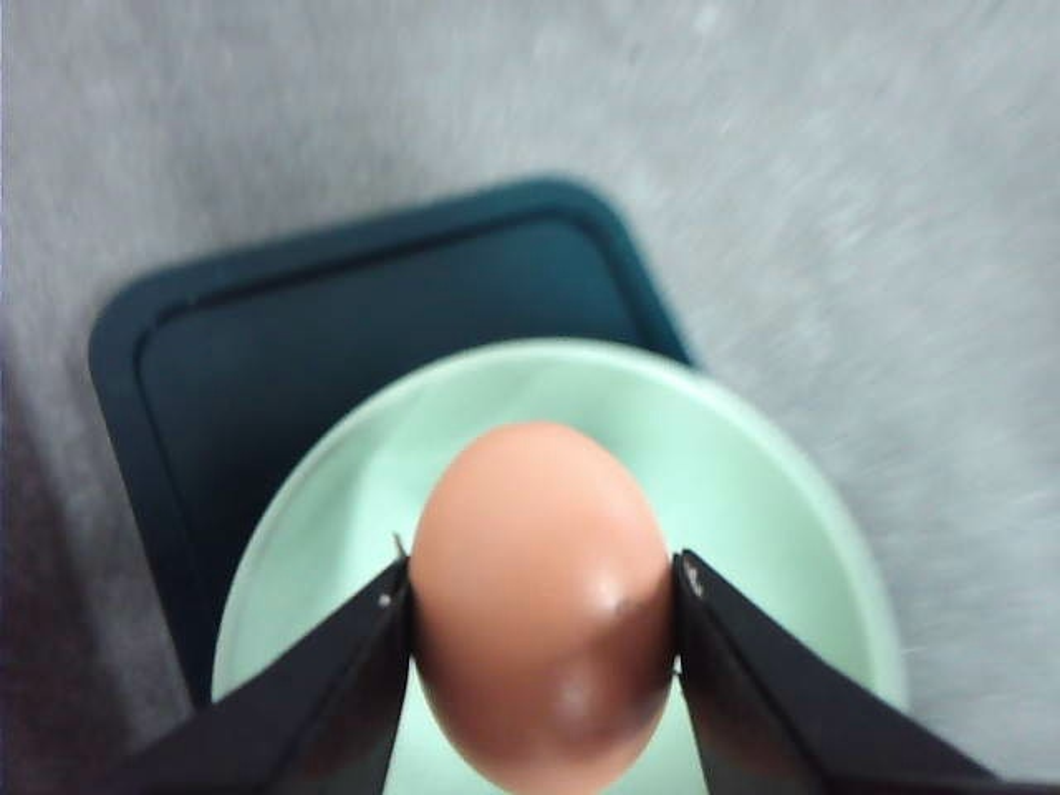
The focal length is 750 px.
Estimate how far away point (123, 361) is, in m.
0.203
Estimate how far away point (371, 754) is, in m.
0.099
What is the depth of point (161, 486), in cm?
19.6
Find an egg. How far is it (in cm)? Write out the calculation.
Location: (539, 563)
Opposite edges: (415, 615), (671, 602)
Apparent size = sqrt((671 - 415)**2 + (615 - 602)**2) = 256 px
Physical size ~ 3.8 cm
Distance = focal length * physical size / apparent size = 750 * 3.8 / 256 = 11.1 cm
